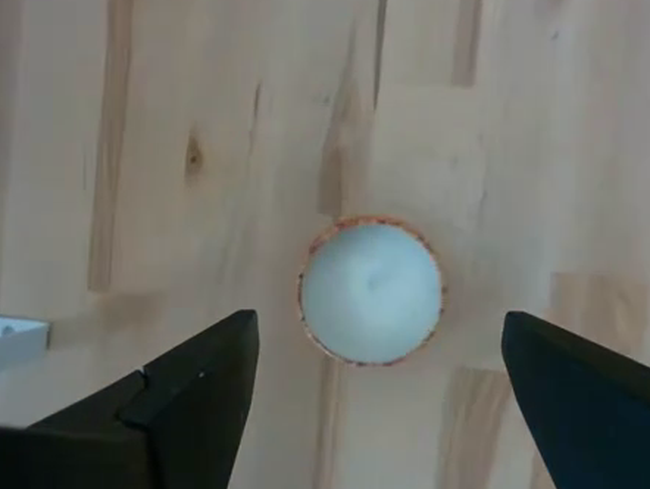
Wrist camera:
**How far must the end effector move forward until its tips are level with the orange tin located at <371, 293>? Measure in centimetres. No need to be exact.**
13

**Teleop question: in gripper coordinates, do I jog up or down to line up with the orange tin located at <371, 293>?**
down

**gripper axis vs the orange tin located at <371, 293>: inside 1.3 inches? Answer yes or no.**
no

